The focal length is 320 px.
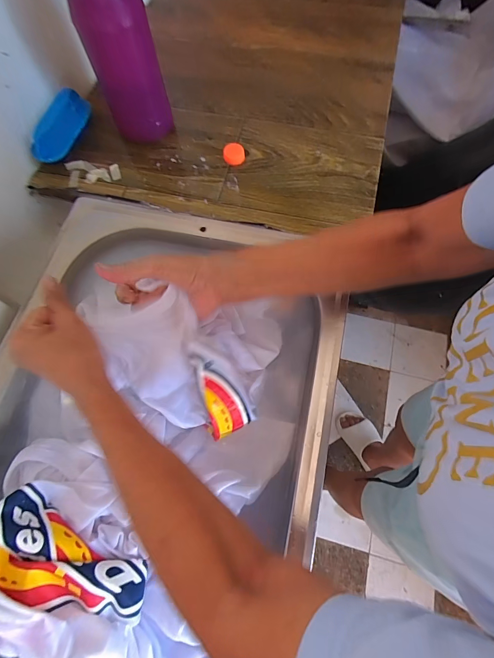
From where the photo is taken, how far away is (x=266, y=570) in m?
0.217

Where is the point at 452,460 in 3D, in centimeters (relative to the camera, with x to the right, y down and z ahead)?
(13.0, 8.4, 20.6)

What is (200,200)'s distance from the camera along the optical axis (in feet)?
1.541

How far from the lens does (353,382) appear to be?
3.947 ft

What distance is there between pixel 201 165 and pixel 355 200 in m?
0.234

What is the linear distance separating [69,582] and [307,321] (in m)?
0.368

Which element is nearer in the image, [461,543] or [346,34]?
[461,543]

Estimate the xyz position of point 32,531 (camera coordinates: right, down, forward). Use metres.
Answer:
(-0.203, 0.191, 0.306)

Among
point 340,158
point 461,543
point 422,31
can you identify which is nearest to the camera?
point 461,543

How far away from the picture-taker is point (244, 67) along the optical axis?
0.578 m

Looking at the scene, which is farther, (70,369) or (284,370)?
(284,370)

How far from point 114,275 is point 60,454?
8.81 inches

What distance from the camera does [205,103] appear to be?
0.541m

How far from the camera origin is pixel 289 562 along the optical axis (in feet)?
0.767

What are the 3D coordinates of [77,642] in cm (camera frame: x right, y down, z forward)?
(-14.3, 26.5, 27.3)

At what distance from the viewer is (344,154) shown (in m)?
0.497

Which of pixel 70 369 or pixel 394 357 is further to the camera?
pixel 394 357

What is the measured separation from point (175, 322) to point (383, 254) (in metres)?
0.226

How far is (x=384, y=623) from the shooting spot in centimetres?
14.2

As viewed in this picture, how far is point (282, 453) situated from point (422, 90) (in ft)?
3.650

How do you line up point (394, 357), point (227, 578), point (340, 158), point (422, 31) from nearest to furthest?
point (227, 578), point (340, 158), point (422, 31), point (394, 357)

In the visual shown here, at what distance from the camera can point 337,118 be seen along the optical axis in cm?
52.5

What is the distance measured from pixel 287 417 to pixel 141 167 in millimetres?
422
